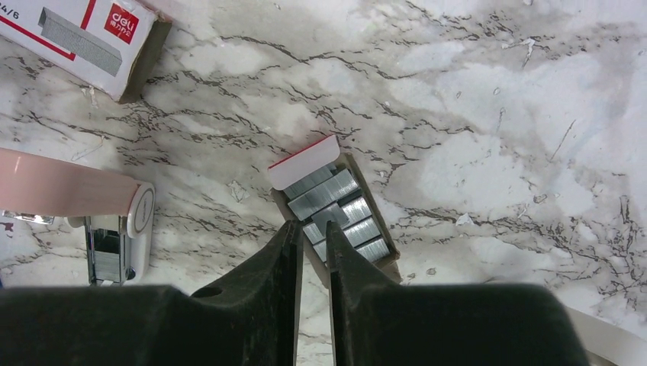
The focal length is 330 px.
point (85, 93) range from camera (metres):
0.141
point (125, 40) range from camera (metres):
0.120
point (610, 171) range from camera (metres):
0.179
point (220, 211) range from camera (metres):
0.168
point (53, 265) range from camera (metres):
0.173
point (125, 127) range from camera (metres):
0.148
